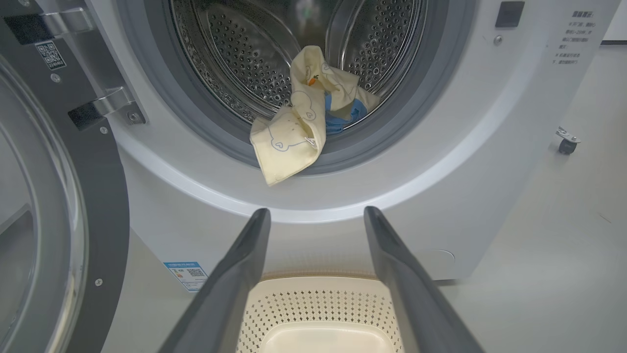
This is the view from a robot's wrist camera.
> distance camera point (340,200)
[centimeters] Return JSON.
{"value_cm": 32.9}
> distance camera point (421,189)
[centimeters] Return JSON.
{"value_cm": 30.1}
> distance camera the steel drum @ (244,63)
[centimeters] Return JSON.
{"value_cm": 54.4}
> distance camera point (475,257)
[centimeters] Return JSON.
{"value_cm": 38.4}
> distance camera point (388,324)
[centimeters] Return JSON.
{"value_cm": 36.9}
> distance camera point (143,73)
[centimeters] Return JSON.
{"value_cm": 23.1}
